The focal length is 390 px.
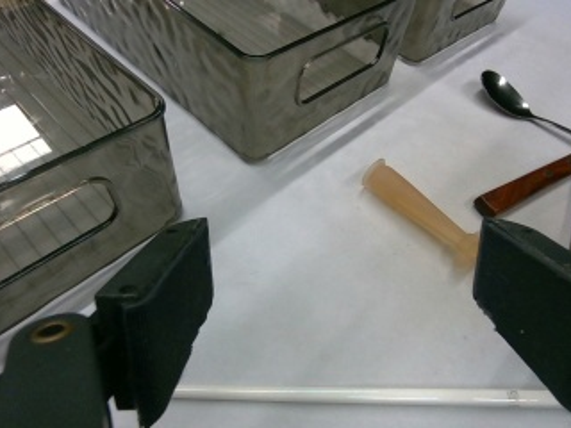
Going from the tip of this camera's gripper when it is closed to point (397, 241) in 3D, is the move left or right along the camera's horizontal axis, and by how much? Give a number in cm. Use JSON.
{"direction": "right", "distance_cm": 4.7}

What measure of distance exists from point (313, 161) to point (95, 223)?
0.436 feet

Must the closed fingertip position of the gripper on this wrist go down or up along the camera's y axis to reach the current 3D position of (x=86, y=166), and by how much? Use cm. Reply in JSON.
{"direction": "up", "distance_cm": 2.5}

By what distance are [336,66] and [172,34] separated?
5.44 inches

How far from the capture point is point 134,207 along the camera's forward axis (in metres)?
0.187

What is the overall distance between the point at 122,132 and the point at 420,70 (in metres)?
0.264

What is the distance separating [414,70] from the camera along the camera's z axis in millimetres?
324

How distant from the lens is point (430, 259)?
21.6cm

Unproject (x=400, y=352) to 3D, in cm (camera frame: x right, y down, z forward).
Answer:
(5.6, 6.7, 18.5)

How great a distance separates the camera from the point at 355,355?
0.599 feet

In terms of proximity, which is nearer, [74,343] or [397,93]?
[74,343]

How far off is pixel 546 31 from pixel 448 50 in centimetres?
13.5

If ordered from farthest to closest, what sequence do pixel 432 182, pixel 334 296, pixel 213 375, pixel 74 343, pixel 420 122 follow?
pixel 420 122 > pixel 432 182 > pixel 334 296 > pixel 213 375 > pixel 74 343

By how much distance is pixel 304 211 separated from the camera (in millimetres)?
231

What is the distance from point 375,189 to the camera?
0.231 meters

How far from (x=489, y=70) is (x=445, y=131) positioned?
75 millimetres

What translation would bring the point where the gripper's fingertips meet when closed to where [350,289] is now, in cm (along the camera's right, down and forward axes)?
(1.7, 3.2, 9.0)

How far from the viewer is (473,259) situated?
0.202 metres

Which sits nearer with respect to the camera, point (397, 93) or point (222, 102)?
point (222, 102)

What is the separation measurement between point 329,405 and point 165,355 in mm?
120

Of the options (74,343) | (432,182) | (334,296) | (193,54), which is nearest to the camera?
(74,343)

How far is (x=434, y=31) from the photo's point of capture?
0.308m

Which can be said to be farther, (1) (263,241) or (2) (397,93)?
(2) (397,93)

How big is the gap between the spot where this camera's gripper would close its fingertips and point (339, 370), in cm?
9.3

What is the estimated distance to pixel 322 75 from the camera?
12.00 inches

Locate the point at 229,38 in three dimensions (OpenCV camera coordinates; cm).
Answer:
(-4.6, -14.7, 32.7)

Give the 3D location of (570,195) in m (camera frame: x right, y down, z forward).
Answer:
(0.196, -0.013, 0.251)
